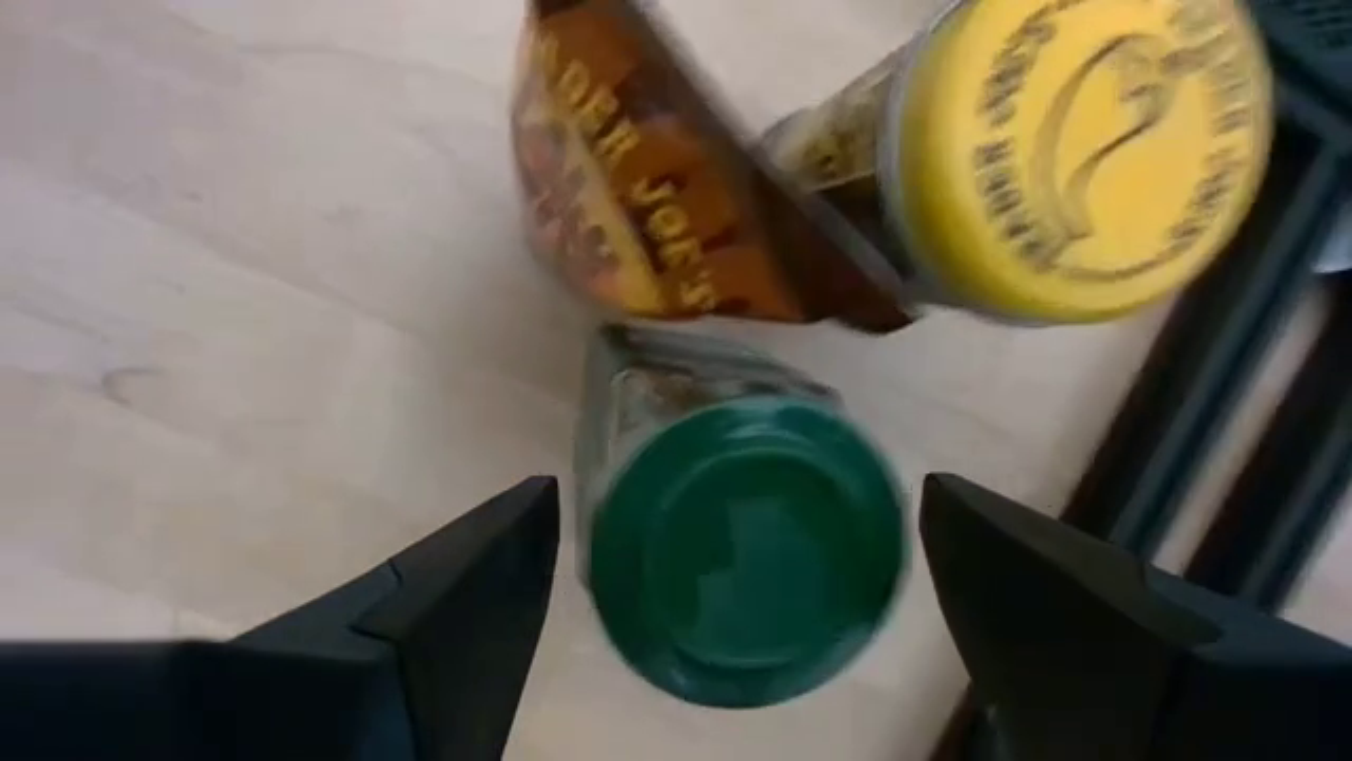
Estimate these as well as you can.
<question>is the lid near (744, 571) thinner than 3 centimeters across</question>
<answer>No.</answer>
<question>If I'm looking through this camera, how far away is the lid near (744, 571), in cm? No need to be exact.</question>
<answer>9 centimeters.</answer>
